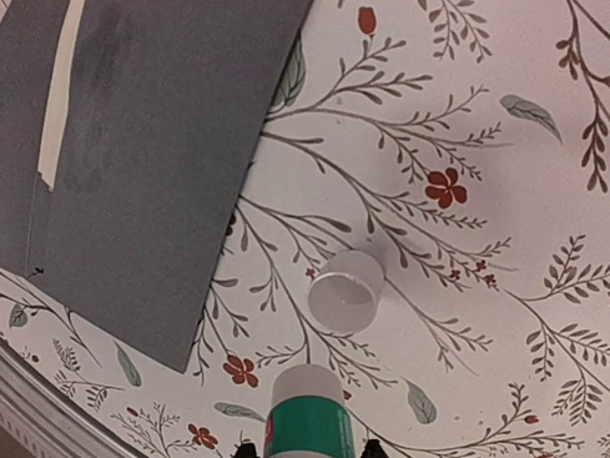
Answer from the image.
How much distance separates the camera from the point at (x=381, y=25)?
5.1 inches, roughly.
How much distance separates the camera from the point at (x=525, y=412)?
6.1 inches, roughly.
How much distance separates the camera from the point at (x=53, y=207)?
7.0 inches, roughly.
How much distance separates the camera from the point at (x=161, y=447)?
9.1 inches, roughly.
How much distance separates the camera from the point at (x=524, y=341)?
5.8 inches, roughly.
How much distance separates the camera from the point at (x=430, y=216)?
5.7 inches, roughly.
